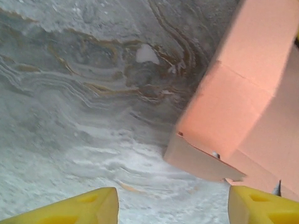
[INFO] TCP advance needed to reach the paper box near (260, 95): 0.060 meters
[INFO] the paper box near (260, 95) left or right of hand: right
